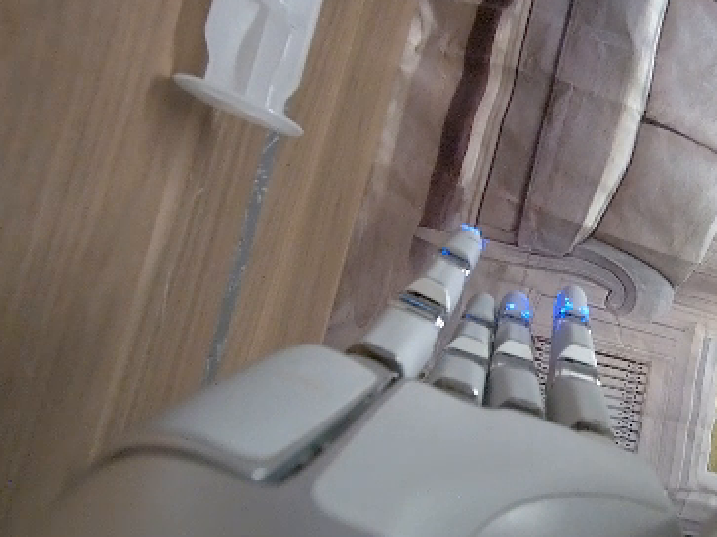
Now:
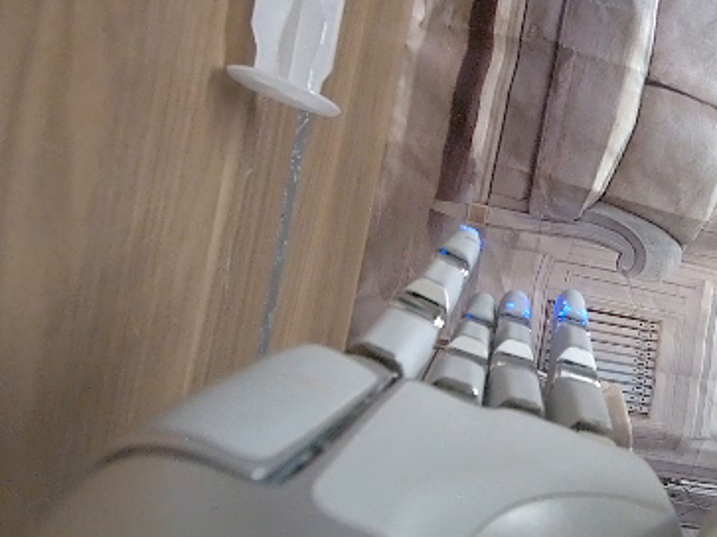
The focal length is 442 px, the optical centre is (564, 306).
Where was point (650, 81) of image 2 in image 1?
[647, 120]
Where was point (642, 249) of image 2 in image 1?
[633, 288]
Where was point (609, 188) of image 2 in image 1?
[601, 224]
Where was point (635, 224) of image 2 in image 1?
[626, 261]
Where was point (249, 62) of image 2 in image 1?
[200, 72]
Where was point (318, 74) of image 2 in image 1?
[280, 91]
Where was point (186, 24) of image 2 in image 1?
[121, 24]
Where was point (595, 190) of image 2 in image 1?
[586, 225]
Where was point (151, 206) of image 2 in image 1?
[59, 226]
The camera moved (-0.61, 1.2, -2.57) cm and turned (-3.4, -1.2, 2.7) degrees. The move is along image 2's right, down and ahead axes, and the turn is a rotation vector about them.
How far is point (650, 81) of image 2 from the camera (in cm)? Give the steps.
Same point in image 1: (647, 120)
Lens distortion: small, but non-square pixels can throw off triangulation
Depth ≈ 57.9 cm
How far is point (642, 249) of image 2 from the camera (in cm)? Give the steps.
Same point in image 1: (633, 288)
Lens distortion: small
Corrected for the turn = (633, 288) rotated by (3.4, 1.2, -2.7) degrees = (641, 258)
Shift in y = 258 - 249 = 9 px, too small to triangulate
Depth ≈ 67.0 cm
